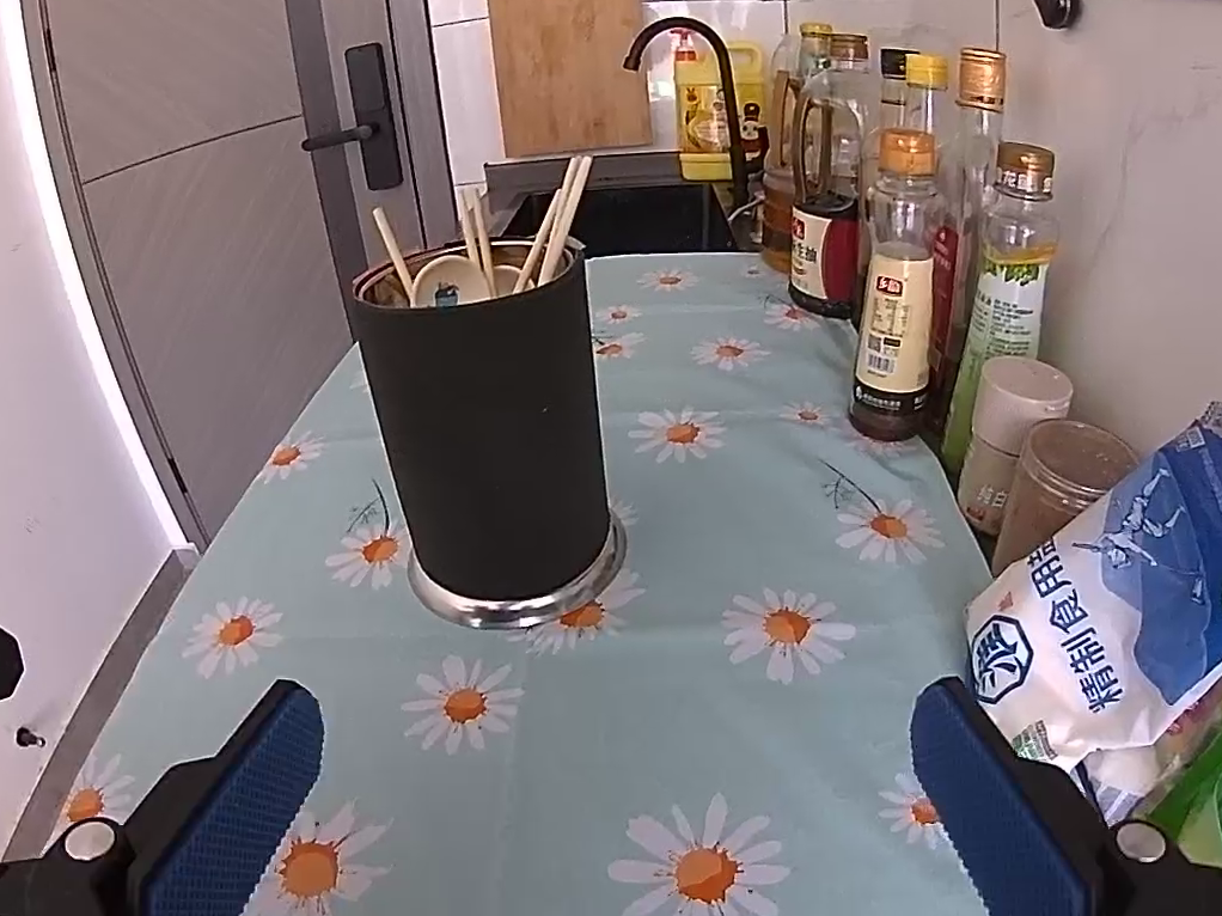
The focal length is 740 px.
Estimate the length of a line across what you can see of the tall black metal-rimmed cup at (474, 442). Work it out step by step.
Actual span ~ 10.0 cm
Opposite edges: (386, 454), (600, 425)
Span in the image = sqrt((600 - 386)**2 + (454 - 425)**2) = 216 px
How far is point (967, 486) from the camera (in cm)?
37.7
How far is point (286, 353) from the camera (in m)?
1.454
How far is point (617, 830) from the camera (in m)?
0.263
